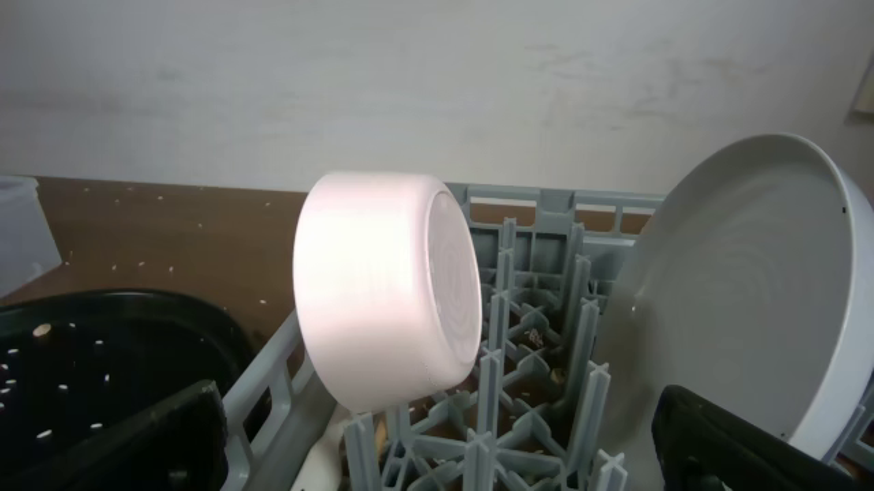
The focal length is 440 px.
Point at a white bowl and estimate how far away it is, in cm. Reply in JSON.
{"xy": [389, 285], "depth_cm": 15.4}
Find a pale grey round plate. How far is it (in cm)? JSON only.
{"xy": [765, 285], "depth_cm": 19.3}
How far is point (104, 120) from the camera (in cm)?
71.0
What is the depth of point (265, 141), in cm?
66.6
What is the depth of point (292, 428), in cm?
23.4
